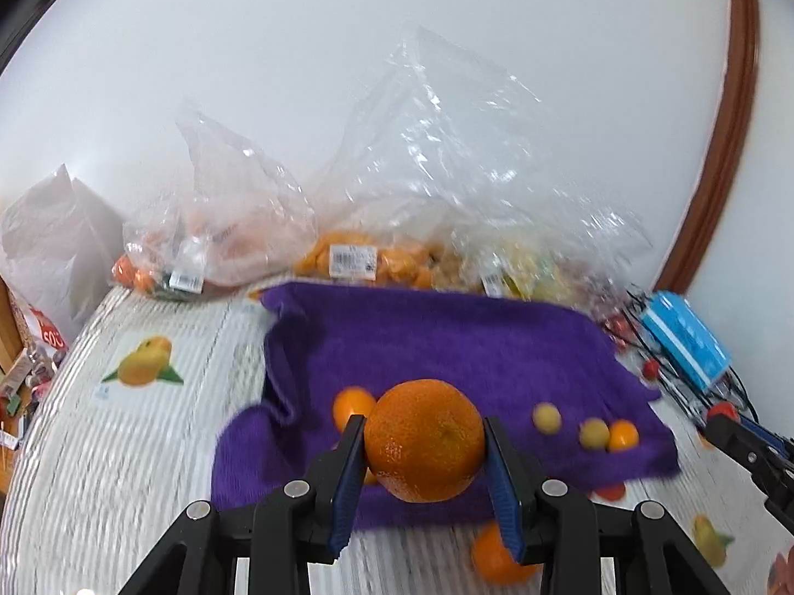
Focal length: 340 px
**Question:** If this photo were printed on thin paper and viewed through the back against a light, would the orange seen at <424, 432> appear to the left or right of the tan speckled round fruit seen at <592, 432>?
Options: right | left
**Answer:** right

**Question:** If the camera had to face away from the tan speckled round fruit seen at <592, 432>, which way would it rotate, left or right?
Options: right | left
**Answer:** left

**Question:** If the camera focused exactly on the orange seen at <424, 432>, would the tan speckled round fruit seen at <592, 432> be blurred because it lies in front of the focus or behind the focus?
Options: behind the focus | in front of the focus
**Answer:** behind the focus

